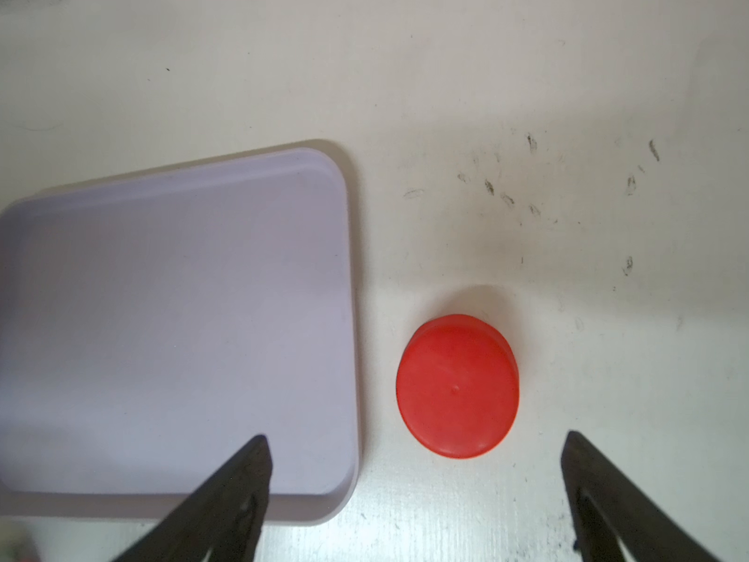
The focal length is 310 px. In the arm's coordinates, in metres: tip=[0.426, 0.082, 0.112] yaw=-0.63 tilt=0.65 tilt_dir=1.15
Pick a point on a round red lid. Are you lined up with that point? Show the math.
Round red lid: pixel (458, 387)
Spot straight below the gripper: (431, 403)
Offset right in the image ≈ 0.014 m
Offset up in the image ≈ 0.008 m
Image right, in the arm's axes = (cos(yaw), sin(yaw)) = (cos(-0.63), sin(-0.63)) = (0.808, -0.589)
Image up, in the arm's axes = (-sin(yaw), cos(yaw)) = (0.589, 0.808)
Move = offset right × image right + offset up × image up = 0.014 × (0.808, -0.589) + 0.008 × (0.589, 0.808) = (0.016, -0.002) m
Goal = tip + move = (0.426, 0.082) + (0.016, -0.002) = (0.442, 0.080) m
Distance to move = √(0.016² + (-0.002)²) = 0.016 m
Lined up (within 0.02 m)? 0.016 < 0.02, so yes
